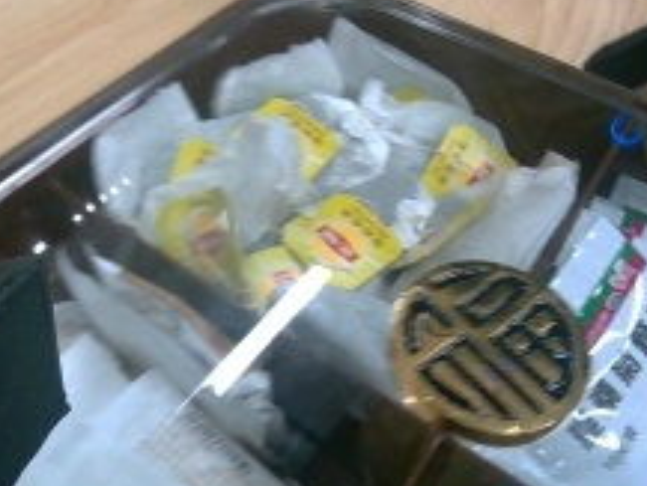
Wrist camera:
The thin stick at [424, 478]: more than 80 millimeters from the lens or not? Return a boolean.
True

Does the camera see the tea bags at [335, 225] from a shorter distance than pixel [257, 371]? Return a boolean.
False

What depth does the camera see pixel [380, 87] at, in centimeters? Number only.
23.2

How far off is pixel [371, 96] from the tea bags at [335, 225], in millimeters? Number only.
60

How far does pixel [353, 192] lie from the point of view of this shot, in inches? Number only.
8.2

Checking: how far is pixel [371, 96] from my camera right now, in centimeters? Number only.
23.2

